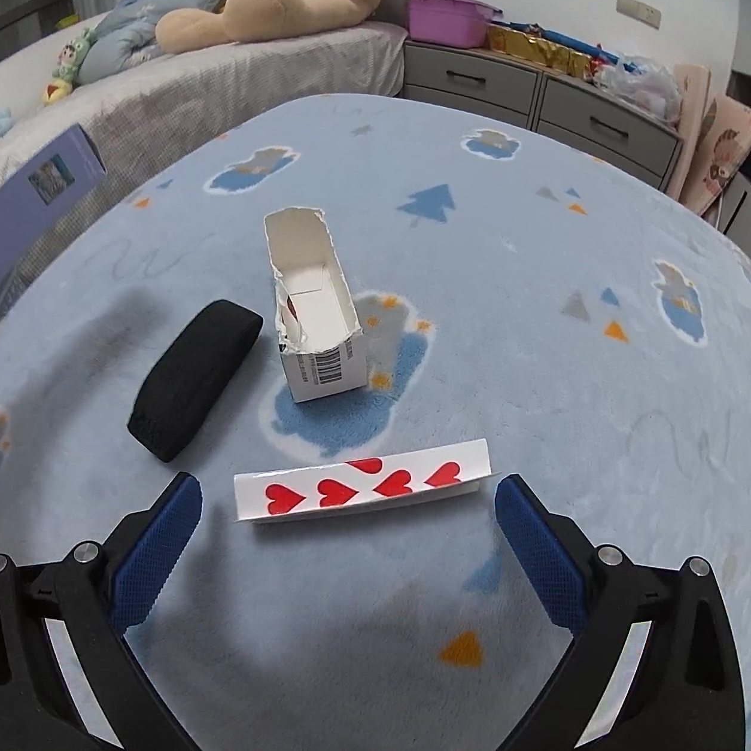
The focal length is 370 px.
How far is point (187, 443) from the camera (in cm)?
13.0
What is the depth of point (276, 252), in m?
0.141
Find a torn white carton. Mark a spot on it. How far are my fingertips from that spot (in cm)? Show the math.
Where the fingertips would meet: at (352, 475), depth ≈ 12.9 cm
Torn white carton: at (317, 322), depth ≈ 12.1 cm
Forward = object depth - fingertip depth = 12.1 - 12.9 = -0.8 cm
Right of the fingertips ≈ -1.2 cm
Down from the fingertips ≈ -5.3 cm
Straight-line distance = sqrt(forward^2 + right^2 + down^2) = sqrt((-0.8)^2 + (-1.2)^2 + (-5.3)^2) = 5.5 cm
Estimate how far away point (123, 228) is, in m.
0.224
